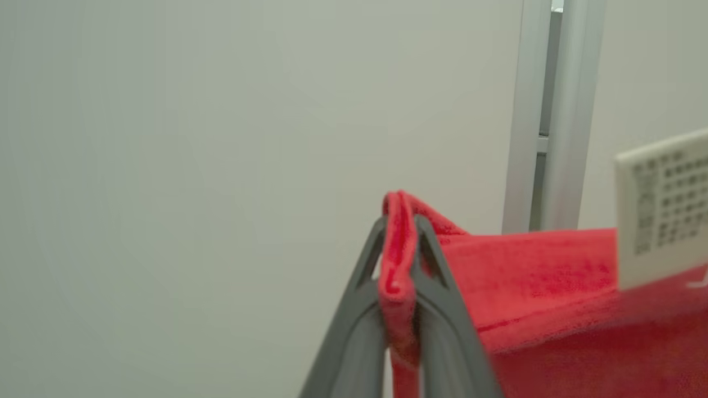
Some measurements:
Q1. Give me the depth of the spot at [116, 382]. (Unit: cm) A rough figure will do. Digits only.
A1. 44

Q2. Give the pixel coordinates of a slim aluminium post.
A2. [578, 72]

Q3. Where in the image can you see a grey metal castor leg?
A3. no grey metal castor leg in view

